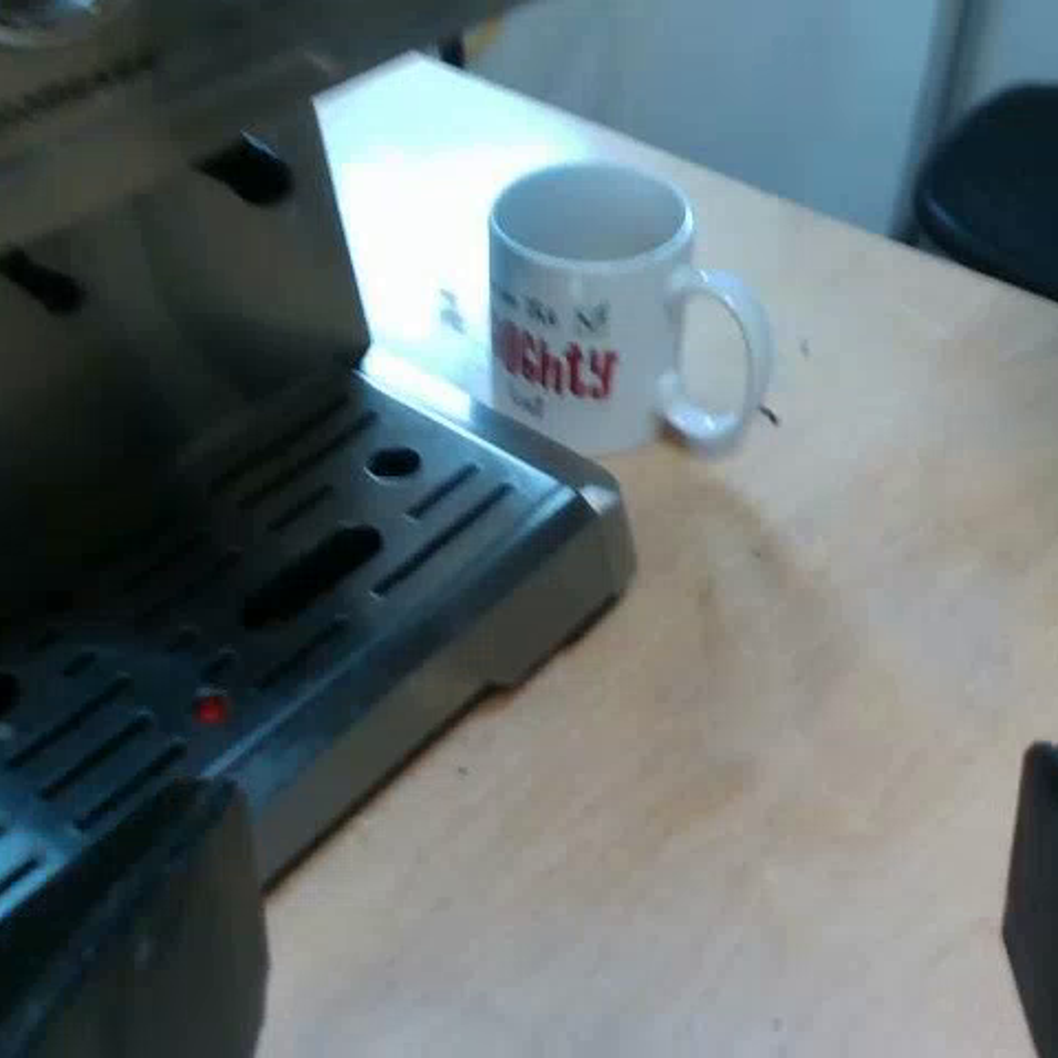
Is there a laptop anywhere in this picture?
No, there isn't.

To grasp the mug at (587, 309), what opening width is needed?
0.11 meters

Tell me: the mug at (587, 309) or the drip tray at (311, 574), which is nearer the camera?
the drip tray

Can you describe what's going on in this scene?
A metallic coffee machine with a slotted drip tray stands on a light wood-coloured table, with a white mug with printed lettering beside it. Bright light reflects off the table behind the mug, and dark gripper fingers show at the lower edges of the view.

Which one is more in the foreground, the espresso machine at (113, 331) or the table at (862, 662)?
the espresso machine

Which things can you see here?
I can see a coffee machine with a drip tray, a printed mug, a table, a dark rounded object in the background and two gripper fingers.

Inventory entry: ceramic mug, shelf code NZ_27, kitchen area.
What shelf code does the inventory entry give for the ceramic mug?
The shelf code given is NZ_27.

